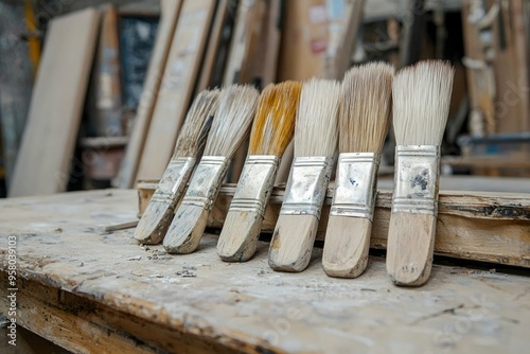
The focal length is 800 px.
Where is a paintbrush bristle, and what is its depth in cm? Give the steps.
Location: (366, 108)
Opposite edges: (357, 152), (374, 63)
Apparent size = sqrt((374 - 357)**2 + (152 - 63)**2) = 91 px
True size ~ 8.5 cm
Distance from the camera = focal length * true size / apparent size = 800 * 8.5 / 91 = 74.7 cm
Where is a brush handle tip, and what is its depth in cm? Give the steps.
Location: (410, 248)
Opposite edges: (407, 285), (413, 214)
Apparent size = sqrt((413 - 407)**2 + (285 - 214)**2) = 71 px
True size ~ 5.9 cm
Distance from the camera = focal length * true size / apparent size = 800 * 5.9 / 71 = 66.5 cm
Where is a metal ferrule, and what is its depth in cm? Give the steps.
Location: (417, 179)
Opposite edges: (413, 213), (419, 145)
Apparent size = sqrt((419 - 413)**2 + (213 - 145)**2) = 68 px
True size ~ 5.9 cm
Distance from the camera = focal length * true size / apparent size = 800 * 5.9 / 68 = 69.4 cm
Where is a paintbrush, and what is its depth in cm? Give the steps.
Location: (417, 167)
Opposite edges: (406, 284), (425, 62)
Apparent size = sqrt((425 - 406)**2 + (284 - 62)**2) = 223 px
True size ~ 19.6 cm
Distance from the camera = focal length * true size / apparent size = 800 * 19.6 / 223 = 70.3 cm
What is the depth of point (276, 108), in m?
0.81
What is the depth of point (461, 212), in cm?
69.9
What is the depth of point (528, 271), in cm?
69.5
